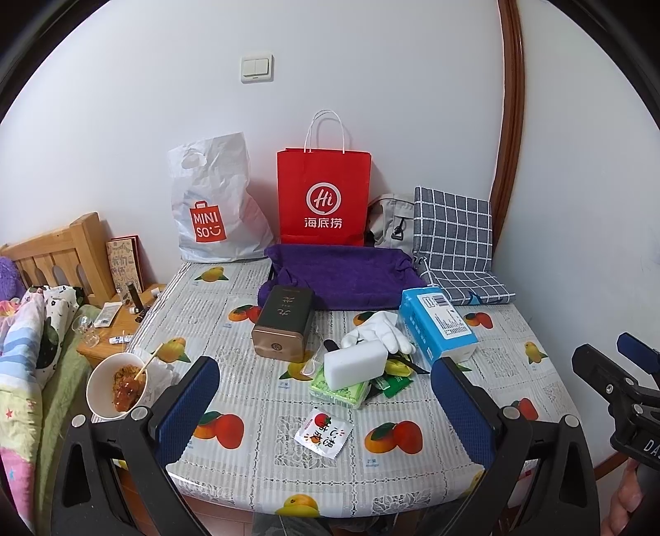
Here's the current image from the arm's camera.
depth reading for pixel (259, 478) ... 0.24 m
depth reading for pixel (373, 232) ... 0.68 m
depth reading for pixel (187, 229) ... 0.56 m
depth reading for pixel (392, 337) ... 0.35 m
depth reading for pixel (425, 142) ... 0.63 m
